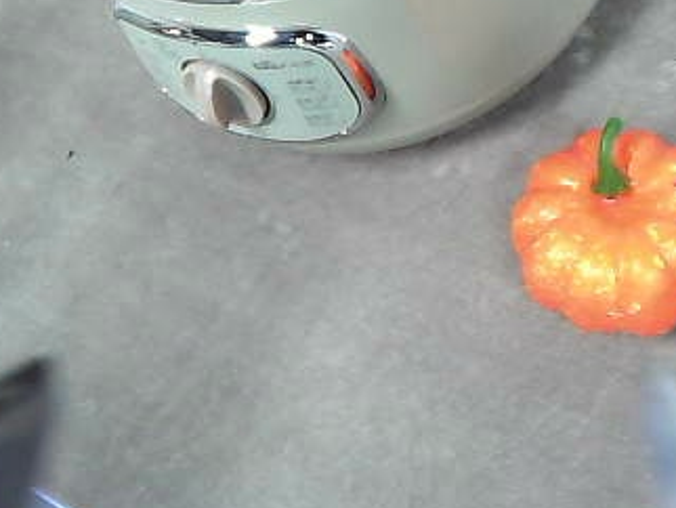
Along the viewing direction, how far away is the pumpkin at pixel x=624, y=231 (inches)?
13.8 in
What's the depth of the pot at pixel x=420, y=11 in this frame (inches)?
14.0 in
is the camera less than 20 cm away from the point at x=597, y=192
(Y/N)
N
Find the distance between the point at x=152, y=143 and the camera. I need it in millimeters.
510 mm
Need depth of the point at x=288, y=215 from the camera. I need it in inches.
18.3 in
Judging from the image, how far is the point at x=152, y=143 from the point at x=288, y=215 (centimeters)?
9.8 cm
